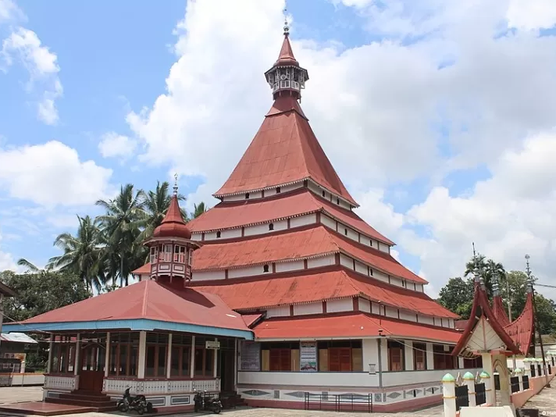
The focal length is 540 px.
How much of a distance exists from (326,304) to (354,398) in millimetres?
3911

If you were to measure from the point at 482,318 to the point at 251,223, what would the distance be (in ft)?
52.4

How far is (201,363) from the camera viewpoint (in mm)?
20778

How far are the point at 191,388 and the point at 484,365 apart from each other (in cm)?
1056

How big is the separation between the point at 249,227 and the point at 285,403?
976 cm

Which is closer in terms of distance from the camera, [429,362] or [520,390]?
[520,390]

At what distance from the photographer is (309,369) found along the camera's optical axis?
21.4 m

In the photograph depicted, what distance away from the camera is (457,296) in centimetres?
7439

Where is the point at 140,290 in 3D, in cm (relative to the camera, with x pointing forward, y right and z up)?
(2037, -515, -305)

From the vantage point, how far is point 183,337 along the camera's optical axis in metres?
20.0

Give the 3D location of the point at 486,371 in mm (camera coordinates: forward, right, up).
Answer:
(13860, 5306, -4152)

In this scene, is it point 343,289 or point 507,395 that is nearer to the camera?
point 507,395

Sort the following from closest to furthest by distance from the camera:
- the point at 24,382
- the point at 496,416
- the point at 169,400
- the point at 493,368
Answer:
1. the point at 496,416
2. the point at 493,368
3. the point at 169,400
4. the point at 24,382

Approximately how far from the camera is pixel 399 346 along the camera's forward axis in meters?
22.6

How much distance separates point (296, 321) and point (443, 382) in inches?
449

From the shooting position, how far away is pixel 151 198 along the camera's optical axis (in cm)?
4555

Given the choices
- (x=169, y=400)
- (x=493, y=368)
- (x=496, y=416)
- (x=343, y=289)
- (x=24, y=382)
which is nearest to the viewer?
(x=496, y=416)

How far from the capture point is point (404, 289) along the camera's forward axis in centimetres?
3019

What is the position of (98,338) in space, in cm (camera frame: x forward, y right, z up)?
(1976, -649, -471)

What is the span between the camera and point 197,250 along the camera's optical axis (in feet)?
94.3

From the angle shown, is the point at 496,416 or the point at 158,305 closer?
the point at 496,416

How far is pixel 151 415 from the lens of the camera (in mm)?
17517

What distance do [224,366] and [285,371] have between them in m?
2.82
